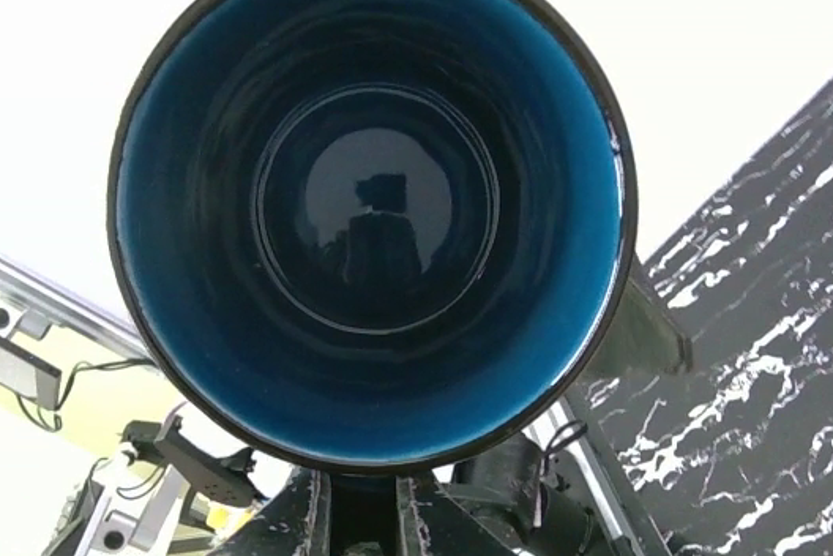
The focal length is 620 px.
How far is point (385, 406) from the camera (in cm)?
13.2
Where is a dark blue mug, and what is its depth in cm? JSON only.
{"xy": [373, 198], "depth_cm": 15.2}
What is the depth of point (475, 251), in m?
0.149
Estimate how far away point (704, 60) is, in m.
0.622
